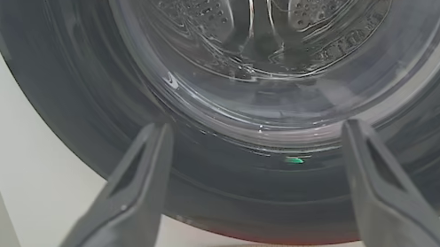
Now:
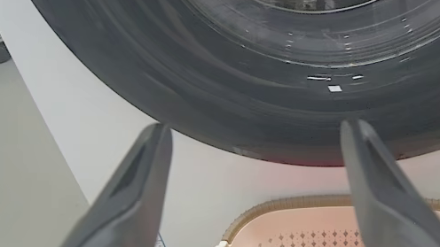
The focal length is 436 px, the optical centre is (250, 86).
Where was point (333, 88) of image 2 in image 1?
[265, 152]
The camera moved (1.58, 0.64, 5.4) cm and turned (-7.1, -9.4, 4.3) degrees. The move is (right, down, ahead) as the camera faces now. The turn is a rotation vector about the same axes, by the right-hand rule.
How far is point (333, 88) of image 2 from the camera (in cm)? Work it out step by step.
Match in image 1: (265, 152)
Lens distortion: small
Corrected for the turn = (265, 152) rotated by (7.1, 9.4, -4.3) degrees = (340, 94)
Shift in x = 340 - 333 = 7 px, too small to triangulate
Depth by eye ≈ 35.8 cm
